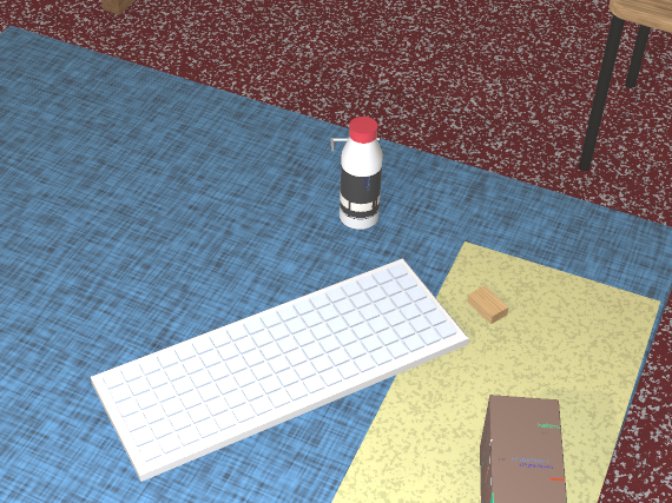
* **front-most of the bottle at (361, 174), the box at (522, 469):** box
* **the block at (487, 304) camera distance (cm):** 119
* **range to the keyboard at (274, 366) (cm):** 112
